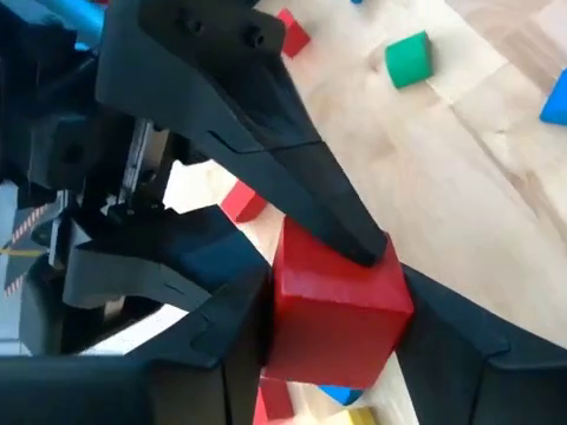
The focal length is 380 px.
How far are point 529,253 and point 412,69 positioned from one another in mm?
156

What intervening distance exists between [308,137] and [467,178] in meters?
0.181

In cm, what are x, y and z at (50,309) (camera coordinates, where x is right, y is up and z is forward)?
(-8.2, -3.4, 13.7)

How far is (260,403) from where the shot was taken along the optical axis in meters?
0.255

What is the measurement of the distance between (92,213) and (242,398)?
9.4cm

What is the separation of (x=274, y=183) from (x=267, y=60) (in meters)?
0.048

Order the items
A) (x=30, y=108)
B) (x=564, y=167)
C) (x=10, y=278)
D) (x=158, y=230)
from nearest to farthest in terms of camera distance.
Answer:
(x=30, y=108), (x=158, y=230), (x=564, y=167), (x=10, y=278)

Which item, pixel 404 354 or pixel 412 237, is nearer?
pixel 404 354

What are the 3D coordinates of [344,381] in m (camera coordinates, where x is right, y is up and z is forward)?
(0.015, -0.043, 0.095)

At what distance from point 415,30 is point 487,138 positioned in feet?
0.405

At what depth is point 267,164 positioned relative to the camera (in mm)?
92

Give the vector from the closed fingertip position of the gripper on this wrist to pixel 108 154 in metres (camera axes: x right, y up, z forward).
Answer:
(-0.071, 0.039, 0.018)

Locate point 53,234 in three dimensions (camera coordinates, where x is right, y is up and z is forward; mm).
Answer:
(-80, -8, 136)

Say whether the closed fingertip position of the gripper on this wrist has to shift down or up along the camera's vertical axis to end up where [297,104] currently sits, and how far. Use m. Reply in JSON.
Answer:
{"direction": "up", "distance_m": 0.052}

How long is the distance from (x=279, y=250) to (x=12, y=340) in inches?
126.07

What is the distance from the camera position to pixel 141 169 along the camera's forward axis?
0.428ft

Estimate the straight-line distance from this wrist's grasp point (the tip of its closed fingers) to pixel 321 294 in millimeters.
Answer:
29

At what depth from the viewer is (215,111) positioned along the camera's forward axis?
3.65 inches

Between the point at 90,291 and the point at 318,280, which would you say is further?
the point at 90,291

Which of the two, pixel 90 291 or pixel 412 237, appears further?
pixel 412 237

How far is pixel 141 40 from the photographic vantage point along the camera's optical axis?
0.086 meters

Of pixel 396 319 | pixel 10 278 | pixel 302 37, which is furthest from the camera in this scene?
pixel 10 278

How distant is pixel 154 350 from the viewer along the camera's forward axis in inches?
2.40

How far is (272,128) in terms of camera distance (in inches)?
4.04

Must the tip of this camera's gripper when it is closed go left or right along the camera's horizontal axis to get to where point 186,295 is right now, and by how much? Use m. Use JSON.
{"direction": "left", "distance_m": 0.043}

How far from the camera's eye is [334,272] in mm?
88

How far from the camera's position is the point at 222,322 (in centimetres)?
7.0
